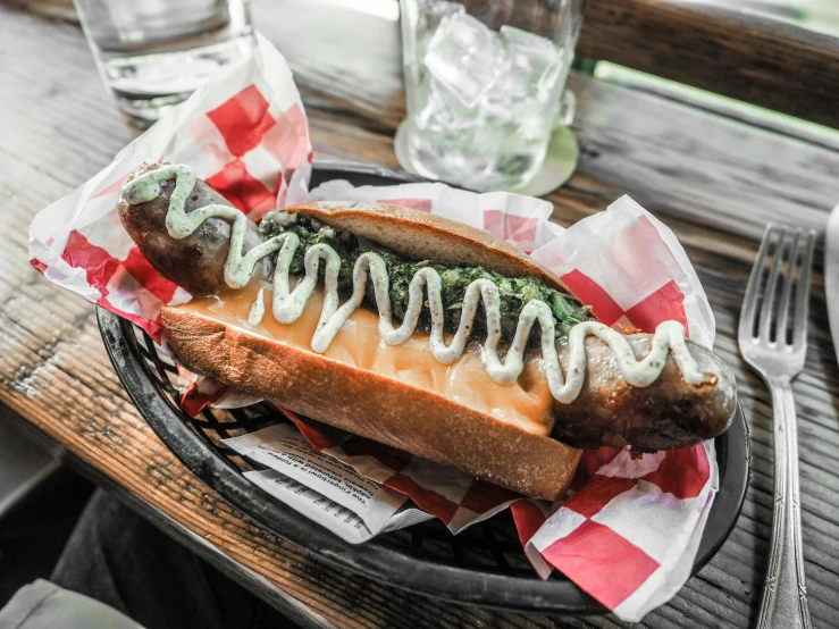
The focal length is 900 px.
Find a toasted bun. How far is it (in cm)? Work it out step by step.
Pixel: (374, 405)
Edges: (166, 327), (571, 477)
Span in pixels = √((571 − 166)² + (477 − 327)²) = 432 px
True span ≈ 14.9 cm
Distance from the camera = focal length × true span / span in pixels = 900 × 14.9 / 432 = 31.0 cm
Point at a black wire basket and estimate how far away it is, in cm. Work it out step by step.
Pixel: (416, 544)
Edges: (107, 349), (697, 567)
Span in pixels = √((697 − 107)² + (567 − 349)²) = 629 px
True span ≈ 20.1 cm
Distance from the camera = focal length × true span / span in pixels = 900 × 20.1 / 629 = 28.8 cm
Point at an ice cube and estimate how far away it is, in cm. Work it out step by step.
Pixel: (466, 58)
Edges: (449, 16), (481, 97)
Span in pixels = √((481 − 449)² + (97 − 16)²) = 87 px
True span ≈ 4.2 cm
Distance from the camera = focal length × true span / span in pixels = 900 × 4.2 / 87 = 43.4 cm
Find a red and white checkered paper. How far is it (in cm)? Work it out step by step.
Pixel: (592, 259)
Edges: (132, 145), (711, 503)
Span in pixels = √((711 − 132)² + (503 − 145)²) = 681 px
True span ≈ 25.9 cm
Distance from the camera = focal length × true span / span in pixels = 900 × 25.9 / 681 = 34.2 cm
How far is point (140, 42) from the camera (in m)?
0.49
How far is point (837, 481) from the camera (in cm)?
34.2
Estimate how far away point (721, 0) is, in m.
0.47
